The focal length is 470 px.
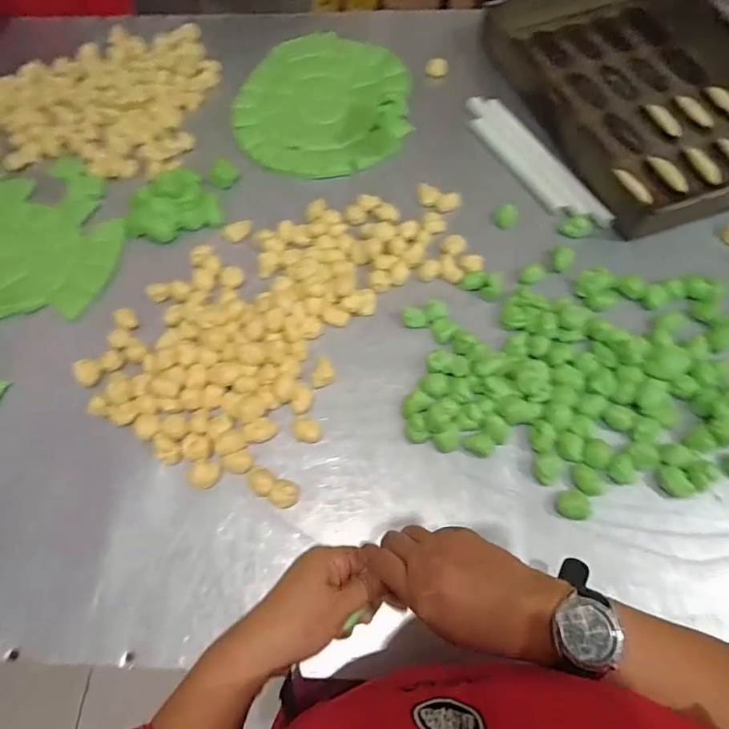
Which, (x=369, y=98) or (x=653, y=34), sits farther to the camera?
(x=653, y=34)

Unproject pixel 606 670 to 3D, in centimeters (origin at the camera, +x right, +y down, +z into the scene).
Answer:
(14.6, 18.5, 28.3)

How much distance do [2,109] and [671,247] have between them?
1.115m

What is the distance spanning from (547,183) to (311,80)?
0.436 metres

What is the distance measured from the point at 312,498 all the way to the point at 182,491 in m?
0.143

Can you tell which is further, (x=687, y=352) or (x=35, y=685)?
(x=35, y=685)

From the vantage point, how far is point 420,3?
1.782m

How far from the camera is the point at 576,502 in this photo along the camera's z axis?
49.7 cm

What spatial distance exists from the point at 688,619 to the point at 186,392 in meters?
0.583

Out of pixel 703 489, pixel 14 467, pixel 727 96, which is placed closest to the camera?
pixel 703 489

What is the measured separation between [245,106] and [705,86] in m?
0.778

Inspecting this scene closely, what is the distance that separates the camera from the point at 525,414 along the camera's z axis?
1.762ft

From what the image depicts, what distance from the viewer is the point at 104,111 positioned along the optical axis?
0.786 meters

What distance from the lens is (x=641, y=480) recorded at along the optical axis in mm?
510

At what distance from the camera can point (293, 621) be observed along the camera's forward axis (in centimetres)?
32.9

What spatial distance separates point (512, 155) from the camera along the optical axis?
72.1cm

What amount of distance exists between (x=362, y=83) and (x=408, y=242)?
13.60 inches

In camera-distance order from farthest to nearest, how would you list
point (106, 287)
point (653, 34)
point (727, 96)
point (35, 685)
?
point (35, 685) → point (653, 34) → point (727, 96) → point (106, 287)

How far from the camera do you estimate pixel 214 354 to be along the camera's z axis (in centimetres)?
58.4

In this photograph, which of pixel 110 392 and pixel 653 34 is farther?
pixel 653 34

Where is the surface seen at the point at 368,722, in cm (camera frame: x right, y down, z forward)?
(0.2, 18.2, 23.7)

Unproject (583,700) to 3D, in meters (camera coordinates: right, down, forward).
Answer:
(0.120, 0.185, 0.256)

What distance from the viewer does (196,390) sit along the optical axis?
560mm
